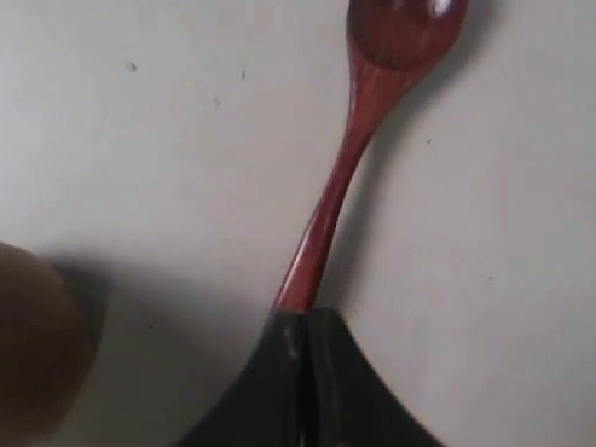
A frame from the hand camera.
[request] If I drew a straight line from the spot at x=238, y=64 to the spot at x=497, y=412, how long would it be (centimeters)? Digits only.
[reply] 15.3
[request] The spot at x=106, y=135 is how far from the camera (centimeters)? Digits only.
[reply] 22.2
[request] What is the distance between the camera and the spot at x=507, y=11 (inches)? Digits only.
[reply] 8.3
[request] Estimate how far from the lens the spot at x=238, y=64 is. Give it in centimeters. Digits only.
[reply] 22.0
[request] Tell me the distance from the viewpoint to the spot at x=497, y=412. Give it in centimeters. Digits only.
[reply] 20.5
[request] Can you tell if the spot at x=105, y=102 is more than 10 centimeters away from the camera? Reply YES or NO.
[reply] YES.
